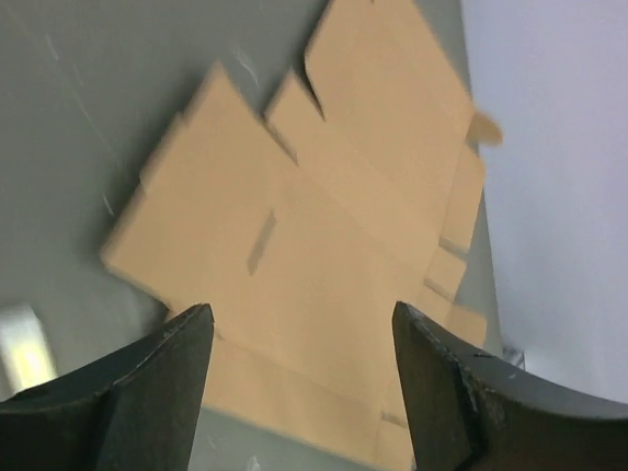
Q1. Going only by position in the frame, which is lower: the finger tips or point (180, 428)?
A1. point (180, 428)

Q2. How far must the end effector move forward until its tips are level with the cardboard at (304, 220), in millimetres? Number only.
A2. 220

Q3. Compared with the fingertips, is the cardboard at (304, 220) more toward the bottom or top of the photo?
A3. top

